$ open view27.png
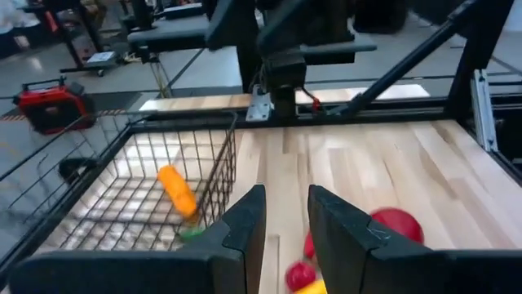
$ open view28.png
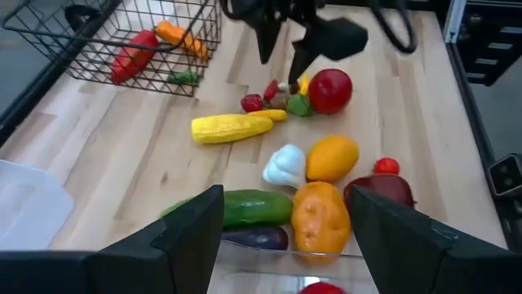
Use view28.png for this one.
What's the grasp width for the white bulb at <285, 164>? About 1.9 inches
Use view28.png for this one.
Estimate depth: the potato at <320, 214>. About 11.2 inches
